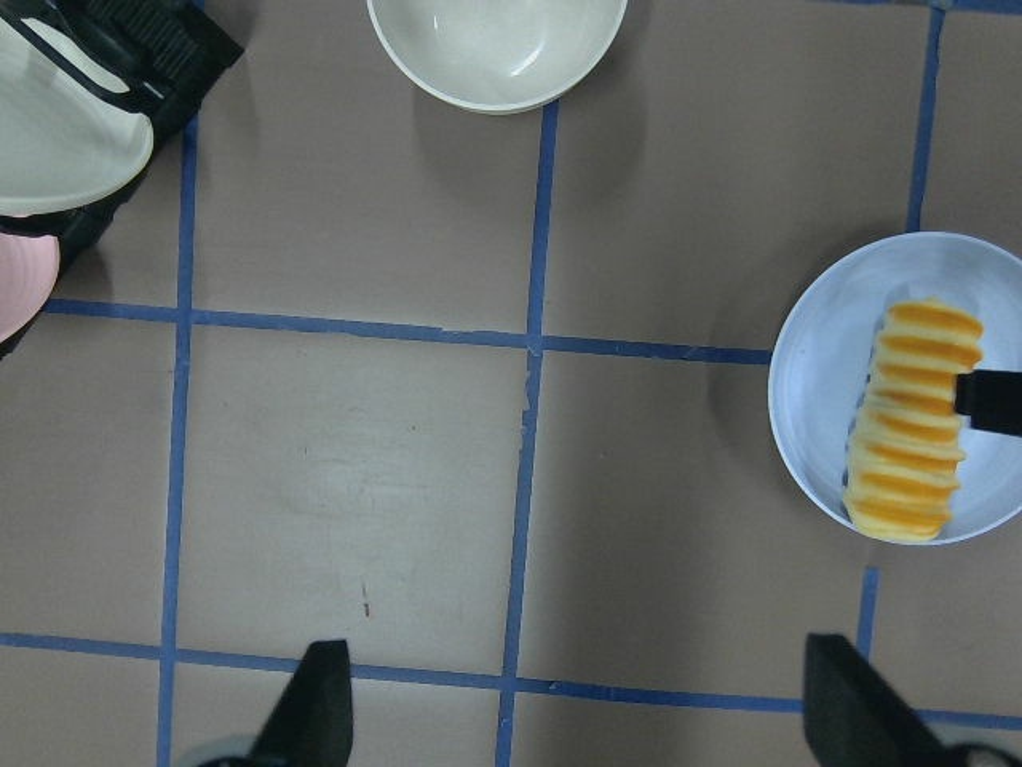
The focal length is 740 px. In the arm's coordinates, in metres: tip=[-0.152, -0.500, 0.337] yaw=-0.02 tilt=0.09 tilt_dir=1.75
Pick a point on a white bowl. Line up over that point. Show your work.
White bowl: pixel (495, 56)
Spot straight below the gripper: (547, 457)
Offset right in the image ≈ -0.028 m
Offset up in the image ≈ 0.260 m
Image right, in the arm's axes = (cos(yaw), sin(yaw)) = (cos(-0.02), sin(-0.02)) = (1.000, -0.020)
Image up, in the arm's axes = (-sin(yaw), cos(yaw)) = (0.020, 1.000)
Move = offset right · image right + offset up · image up = -0.028 · (1.000, -0.020) + 0.260 · (0.020, 1.000) = (-0.023, 0.261) m
New position = tip + move = (-0.152, -0.500) + (-0.023, 0.261) = (-0.175, -0.239) m
Distance to move = √((-0.023)² + 0.261²) = 0.262 m
Lined up to begin with (within 0.02 m)? 0.262 ≥ 0.02, so no
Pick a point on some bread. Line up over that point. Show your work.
Bread: pixel (906, 454)
Spot straight below the gripper: (547, 457)
Offset right in the image ≈ 0.218 m
Offset up in the image ≈ 0.003 m
Image right, in the arm's axes = (cos(yaw), sin(yaw)) = (cos(-0.02), sin(-0.02)) = (1.000, -0.020)
Image up, in the arm's axes = (-sin(yaw), cos(yaw)) = (0.020, 1.000)
Move = offset right · image right + offset up · image up = 0.218 · (1.000, -0.020) + 0.003 · (0.020, 1.000) = (0.218, -0.001) m
New position = tip + move = (-0.152, -0.500) + (0.218, -0.001) = (0.066, -0.501) m
Distance to move = √(0.218² + (-0.001)²) = 0.218 m
Lined up to begin with (within 0.02 m)? 0.218 ≥ 0.02, so no
